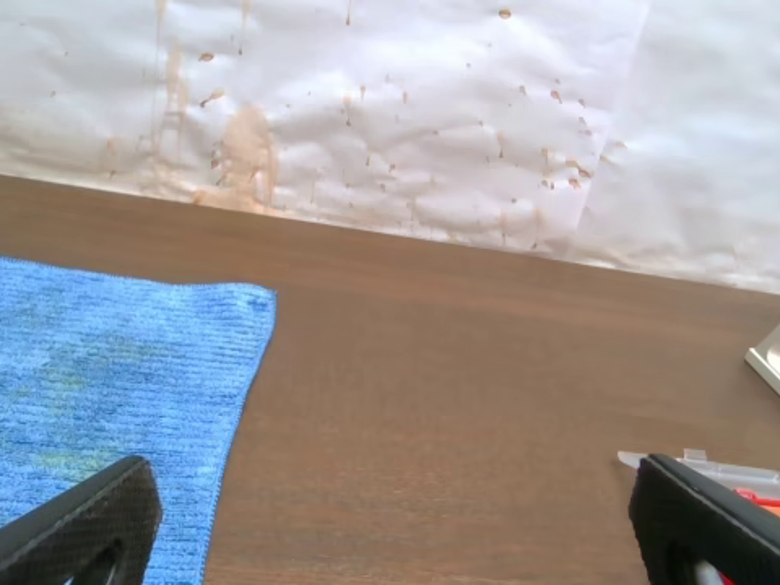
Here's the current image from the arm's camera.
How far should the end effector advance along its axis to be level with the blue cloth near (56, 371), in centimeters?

~19.4 centimeters

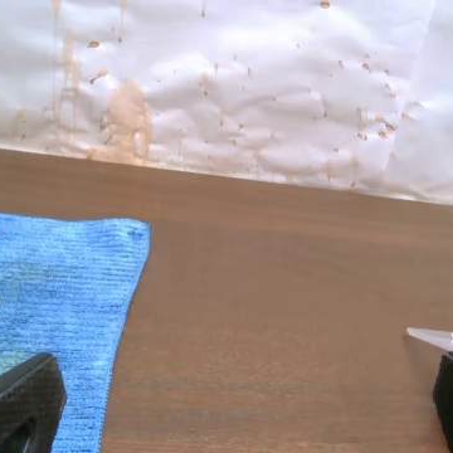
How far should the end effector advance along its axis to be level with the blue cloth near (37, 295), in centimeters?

~19.8 centimeters

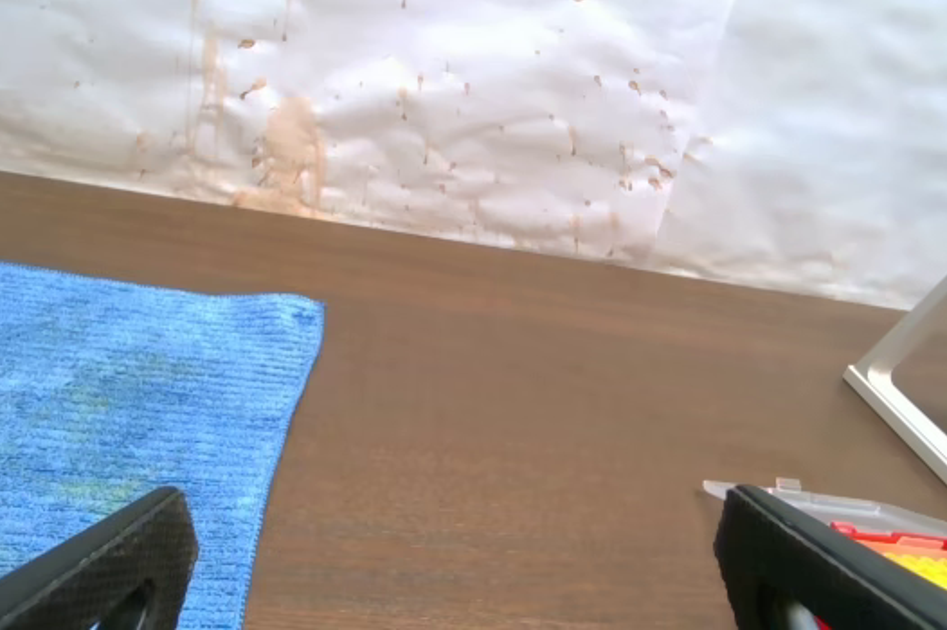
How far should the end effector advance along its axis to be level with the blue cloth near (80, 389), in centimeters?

~19.7 centimeters

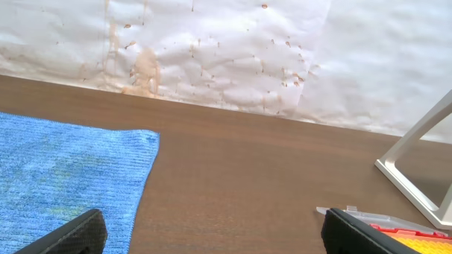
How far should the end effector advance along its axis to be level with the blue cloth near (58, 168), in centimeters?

~19.8 centimeters

